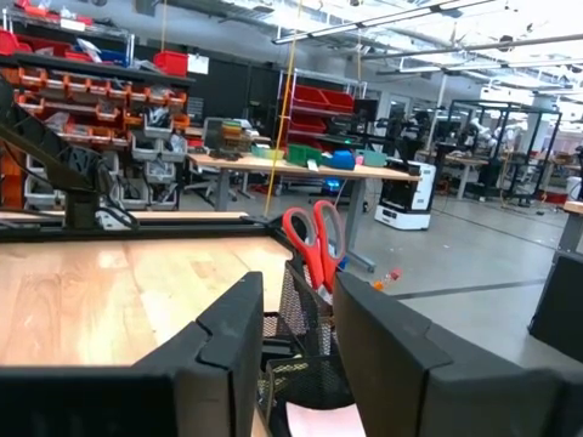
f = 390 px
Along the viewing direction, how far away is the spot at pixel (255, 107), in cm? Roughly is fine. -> About 478 cm.
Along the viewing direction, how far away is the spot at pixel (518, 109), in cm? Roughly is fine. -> About 588 cm.
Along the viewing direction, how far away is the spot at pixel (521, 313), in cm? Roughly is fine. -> About 283 cm.
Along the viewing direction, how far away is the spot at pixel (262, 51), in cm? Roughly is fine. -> About 545 cm.
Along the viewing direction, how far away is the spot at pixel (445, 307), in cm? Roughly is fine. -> About 275 cm.
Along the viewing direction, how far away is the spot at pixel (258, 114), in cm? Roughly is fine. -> About 480 cm.
